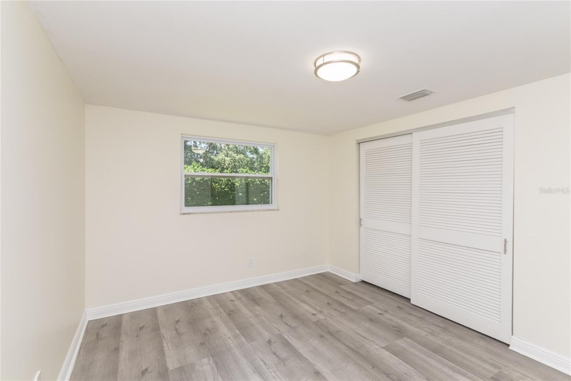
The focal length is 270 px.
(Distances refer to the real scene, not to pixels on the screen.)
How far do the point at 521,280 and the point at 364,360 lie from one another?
1564 mm

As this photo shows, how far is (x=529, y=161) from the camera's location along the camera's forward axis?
231 centimetres

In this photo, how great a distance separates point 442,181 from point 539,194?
835 millimetres

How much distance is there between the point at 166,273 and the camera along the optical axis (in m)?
3.30

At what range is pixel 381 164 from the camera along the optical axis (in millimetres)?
3771

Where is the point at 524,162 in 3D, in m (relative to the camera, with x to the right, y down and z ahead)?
(2.10, -0.24, 2.34)

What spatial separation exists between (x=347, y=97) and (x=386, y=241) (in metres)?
2.09

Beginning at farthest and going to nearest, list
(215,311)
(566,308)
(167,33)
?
(215,311), (566,308), (167,33)

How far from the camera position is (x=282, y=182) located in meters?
4.21

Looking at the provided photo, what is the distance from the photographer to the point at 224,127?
3.70 metres

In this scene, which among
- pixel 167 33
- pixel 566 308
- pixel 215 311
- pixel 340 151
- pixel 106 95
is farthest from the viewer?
pixel 340 151

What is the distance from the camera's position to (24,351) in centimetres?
129

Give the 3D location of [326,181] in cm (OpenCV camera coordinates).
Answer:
(72, -15, 467)

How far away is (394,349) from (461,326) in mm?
954

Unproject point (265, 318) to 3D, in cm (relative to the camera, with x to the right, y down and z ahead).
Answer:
(-22, 141, 295)

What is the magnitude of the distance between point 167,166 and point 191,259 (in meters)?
1.24

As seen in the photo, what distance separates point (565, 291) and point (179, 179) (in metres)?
3.89

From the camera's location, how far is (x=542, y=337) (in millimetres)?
2207

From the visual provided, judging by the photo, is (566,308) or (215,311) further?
(215,311)

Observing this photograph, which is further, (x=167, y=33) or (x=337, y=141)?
(x=337, y=141)

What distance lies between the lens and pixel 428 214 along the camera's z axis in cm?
314

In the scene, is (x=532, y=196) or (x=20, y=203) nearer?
(x=20, y=203)

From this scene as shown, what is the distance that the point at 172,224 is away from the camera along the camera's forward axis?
11.0ft
